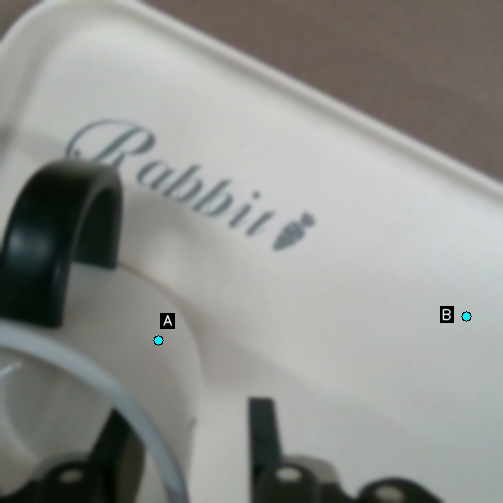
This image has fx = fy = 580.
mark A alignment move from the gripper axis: left 0.010 m, then up 0.032 m
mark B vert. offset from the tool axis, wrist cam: up 0.029 m
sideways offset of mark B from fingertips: right 0.092 m
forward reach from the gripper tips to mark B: 0.041 m
